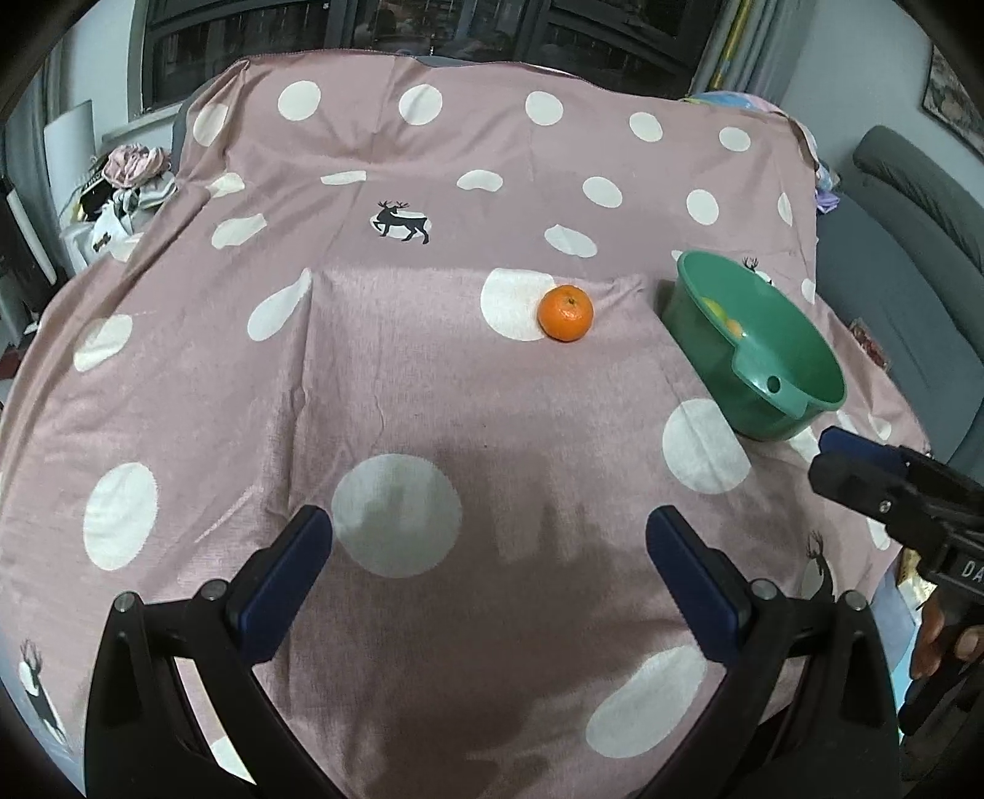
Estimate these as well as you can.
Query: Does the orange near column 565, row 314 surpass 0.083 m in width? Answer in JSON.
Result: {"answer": false}
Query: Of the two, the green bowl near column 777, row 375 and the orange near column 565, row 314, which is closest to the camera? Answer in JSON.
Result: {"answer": "green bowl"}
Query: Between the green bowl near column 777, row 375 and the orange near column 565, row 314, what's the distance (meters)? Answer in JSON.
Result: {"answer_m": 0.164}
